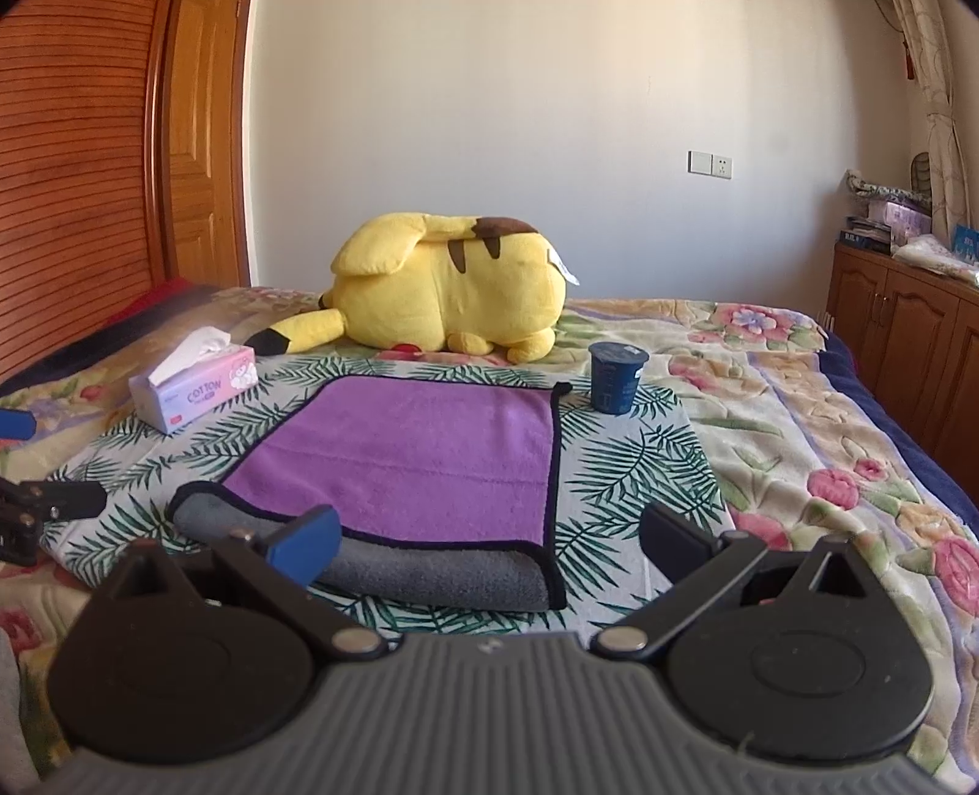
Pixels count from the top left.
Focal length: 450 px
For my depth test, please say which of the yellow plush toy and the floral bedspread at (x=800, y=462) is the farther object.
That would be the yellow plush toy.
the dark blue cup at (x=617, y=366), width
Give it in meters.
0.05m, roughly.
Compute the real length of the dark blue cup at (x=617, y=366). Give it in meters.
Approximately 0.08m.
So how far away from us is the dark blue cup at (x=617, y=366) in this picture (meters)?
Somewhere near 0.47m.
